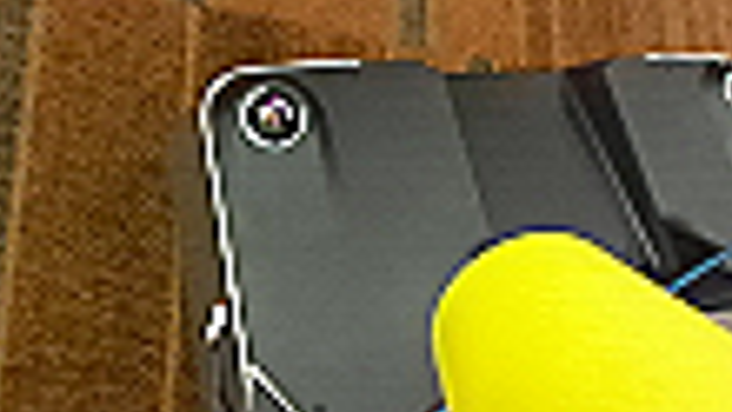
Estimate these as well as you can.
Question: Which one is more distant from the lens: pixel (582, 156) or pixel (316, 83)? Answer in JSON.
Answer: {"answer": "pixel (582, 156)"}

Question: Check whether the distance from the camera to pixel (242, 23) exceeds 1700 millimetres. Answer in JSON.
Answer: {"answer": false}

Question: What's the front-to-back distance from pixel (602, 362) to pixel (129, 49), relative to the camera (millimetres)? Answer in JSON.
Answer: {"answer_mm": 637}

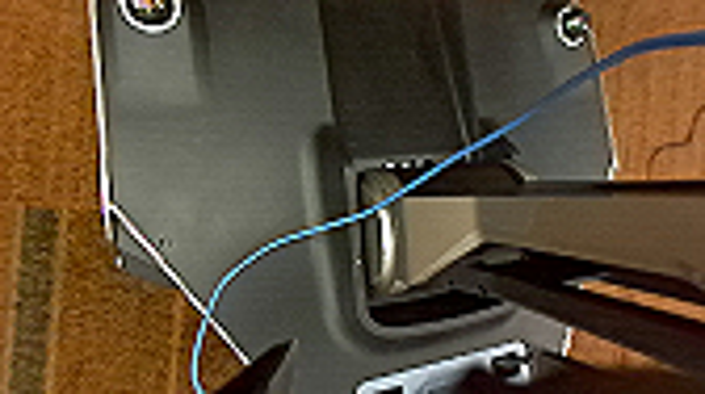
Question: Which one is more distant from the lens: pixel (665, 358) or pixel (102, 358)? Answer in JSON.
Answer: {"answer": "pixel (102, 358)"}

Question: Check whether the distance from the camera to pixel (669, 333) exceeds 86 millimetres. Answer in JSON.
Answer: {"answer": true}

